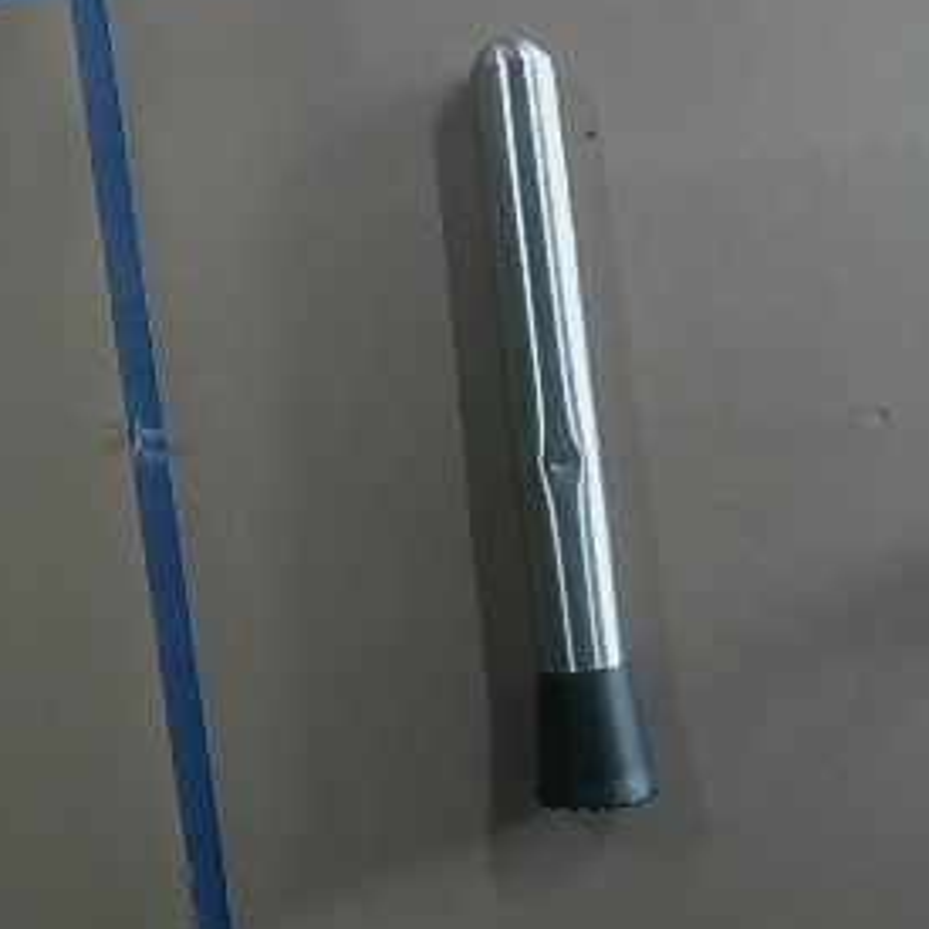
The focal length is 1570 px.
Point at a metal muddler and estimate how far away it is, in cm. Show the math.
Location: (592, 748)
Endpoints: (528, 41), (598, 808)
Size in pixels = √((598 − 528)² + (808 − 41)²) = 770 px
True size ≈ 20.6 cm
Distance = focal length × true size / size in pixels = 1570 × 20.6 / 770 = 42.0 cm
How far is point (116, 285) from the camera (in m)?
0.439
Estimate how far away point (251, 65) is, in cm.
44.7
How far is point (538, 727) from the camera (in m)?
0.422
